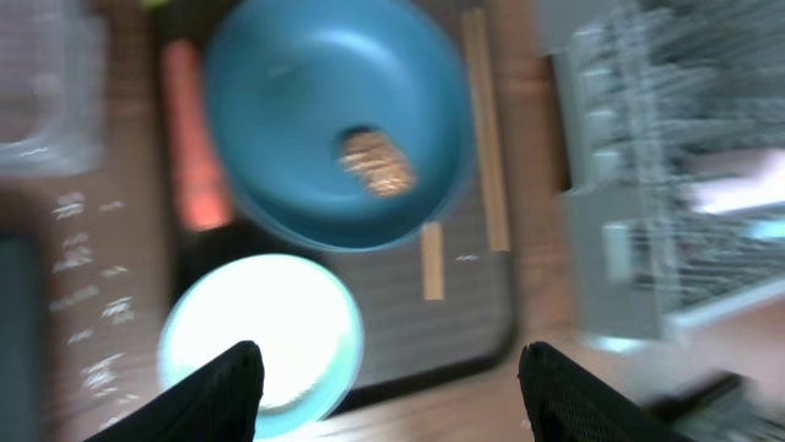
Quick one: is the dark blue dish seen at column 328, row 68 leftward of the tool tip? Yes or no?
yes

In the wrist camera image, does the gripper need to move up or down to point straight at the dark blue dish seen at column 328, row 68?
up

